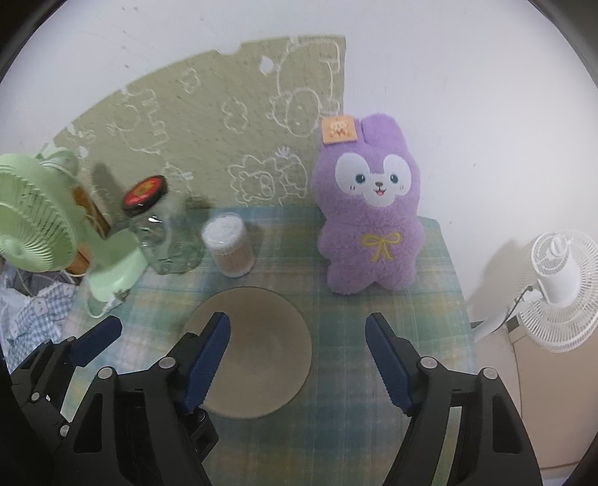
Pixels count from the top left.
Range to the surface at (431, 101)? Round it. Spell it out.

twenty-two centimetres

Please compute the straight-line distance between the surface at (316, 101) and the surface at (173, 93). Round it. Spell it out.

twenty centimetres

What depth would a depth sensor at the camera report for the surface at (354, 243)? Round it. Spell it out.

twenty-five centimetres

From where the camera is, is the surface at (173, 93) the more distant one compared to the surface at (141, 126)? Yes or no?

no

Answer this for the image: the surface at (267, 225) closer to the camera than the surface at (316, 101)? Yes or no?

no

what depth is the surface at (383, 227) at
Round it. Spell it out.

twenty-four centimetres

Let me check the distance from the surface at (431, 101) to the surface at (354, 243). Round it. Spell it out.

twenty-three centimetres

